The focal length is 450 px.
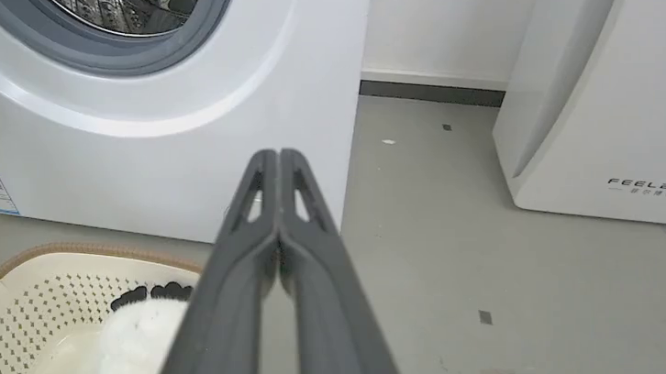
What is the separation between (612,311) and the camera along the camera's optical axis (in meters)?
0.71

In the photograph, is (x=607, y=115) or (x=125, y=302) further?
(x=607, y=115)

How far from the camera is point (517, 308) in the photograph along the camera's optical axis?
70.5cm

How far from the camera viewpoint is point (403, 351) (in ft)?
2.10

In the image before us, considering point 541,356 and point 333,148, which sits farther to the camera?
point 541,356

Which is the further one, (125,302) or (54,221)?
(54,221)

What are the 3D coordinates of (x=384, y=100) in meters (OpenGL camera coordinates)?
(0.118, 0.206, -1.070)

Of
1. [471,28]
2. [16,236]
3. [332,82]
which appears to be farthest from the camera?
[471,28]

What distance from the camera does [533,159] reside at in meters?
0.76

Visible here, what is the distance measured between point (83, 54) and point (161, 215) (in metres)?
0.26

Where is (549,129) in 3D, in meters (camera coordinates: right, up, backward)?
(0.334, 0.092, -0.745)

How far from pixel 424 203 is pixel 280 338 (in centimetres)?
36.7

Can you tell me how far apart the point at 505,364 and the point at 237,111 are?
47.7 cm

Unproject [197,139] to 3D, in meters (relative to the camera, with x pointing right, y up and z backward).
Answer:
(-0.170, 0.059, -0.546)

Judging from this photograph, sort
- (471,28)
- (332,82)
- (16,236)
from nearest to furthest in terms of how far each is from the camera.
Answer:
(332,82) < (16,236) < (471,28)

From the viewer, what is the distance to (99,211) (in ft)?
2.17

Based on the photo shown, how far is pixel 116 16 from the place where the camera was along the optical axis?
74.4 centimetres

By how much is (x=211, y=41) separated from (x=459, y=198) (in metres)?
0.56

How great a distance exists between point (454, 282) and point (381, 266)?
0.359 ft

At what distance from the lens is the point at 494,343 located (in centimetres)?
66.2

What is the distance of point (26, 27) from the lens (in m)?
0.47

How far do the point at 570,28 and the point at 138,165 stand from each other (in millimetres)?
622

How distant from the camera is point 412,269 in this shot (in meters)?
0.74
